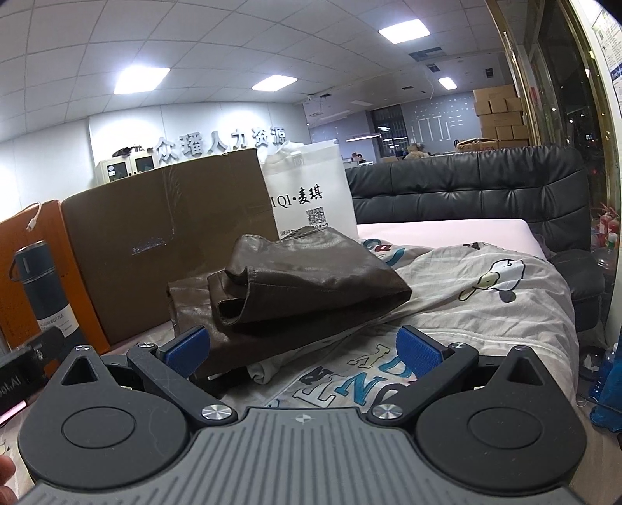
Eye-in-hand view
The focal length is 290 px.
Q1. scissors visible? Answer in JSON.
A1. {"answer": false}

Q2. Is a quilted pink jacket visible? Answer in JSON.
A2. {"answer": false}

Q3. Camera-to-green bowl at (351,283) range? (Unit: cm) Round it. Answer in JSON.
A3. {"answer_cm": null}

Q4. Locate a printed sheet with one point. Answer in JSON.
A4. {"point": [486, 307]}

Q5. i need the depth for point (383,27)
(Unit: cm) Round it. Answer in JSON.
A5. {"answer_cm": 252}

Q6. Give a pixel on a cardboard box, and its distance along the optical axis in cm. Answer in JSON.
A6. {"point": [167, 233], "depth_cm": 48}

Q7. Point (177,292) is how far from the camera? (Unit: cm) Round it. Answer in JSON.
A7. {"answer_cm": 32}

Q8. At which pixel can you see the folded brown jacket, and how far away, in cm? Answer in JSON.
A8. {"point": [307, 278], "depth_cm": 27}

